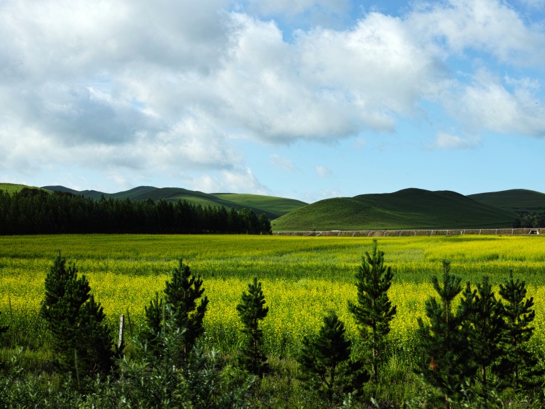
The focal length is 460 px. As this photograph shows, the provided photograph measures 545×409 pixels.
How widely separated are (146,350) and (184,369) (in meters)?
0.50

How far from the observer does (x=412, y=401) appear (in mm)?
4836

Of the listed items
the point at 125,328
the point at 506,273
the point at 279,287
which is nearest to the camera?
the point at 125,328

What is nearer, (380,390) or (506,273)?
(380,390)

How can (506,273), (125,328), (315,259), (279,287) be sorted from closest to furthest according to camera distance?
(125,328), (279,287), (506,273), (315,259)

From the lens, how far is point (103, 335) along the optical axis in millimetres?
10336

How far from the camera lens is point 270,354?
13055 mm

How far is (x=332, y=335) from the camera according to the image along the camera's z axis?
8.73 metres

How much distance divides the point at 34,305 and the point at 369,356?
1541 centimetres

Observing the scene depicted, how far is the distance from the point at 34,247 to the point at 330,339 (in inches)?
2092

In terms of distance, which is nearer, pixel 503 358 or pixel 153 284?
pixel 503 358

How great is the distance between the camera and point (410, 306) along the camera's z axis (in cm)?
1928

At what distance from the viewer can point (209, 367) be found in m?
4.97

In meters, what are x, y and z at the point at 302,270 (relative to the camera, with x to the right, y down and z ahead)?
(2.22, 4.86, 33.57)

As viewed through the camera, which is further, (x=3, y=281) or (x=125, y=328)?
(x=3, y=281)

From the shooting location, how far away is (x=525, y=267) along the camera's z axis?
106 ft

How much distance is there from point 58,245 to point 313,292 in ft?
150

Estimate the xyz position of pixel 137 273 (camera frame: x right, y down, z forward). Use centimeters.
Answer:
(-1030, 523, 3520)

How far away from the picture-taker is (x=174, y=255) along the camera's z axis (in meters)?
47.9

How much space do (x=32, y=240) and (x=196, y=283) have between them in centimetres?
5935

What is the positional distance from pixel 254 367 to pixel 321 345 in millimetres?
2473

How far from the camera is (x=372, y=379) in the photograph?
10.6 meters

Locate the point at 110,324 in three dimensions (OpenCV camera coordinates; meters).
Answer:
(-5.97, 4.40, 16.98)
